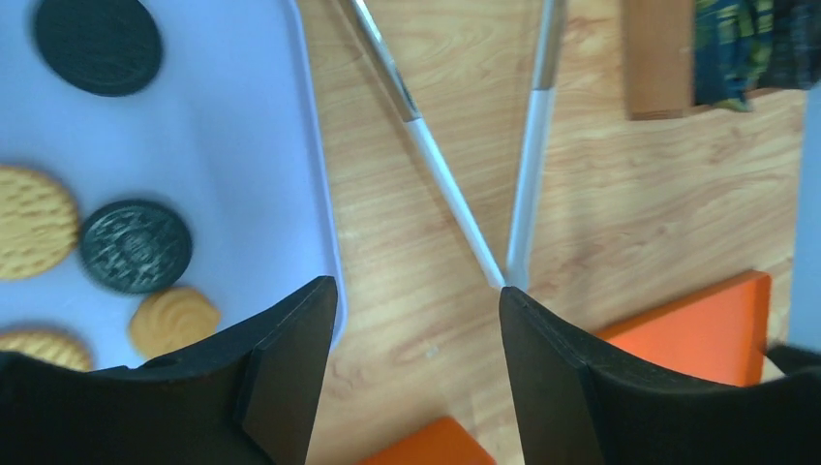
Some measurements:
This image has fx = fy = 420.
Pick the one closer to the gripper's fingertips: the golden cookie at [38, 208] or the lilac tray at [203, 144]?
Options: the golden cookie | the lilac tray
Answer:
the lilac tray
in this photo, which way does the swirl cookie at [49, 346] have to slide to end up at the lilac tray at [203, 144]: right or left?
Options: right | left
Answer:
right
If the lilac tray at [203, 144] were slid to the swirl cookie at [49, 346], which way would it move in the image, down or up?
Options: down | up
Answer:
down
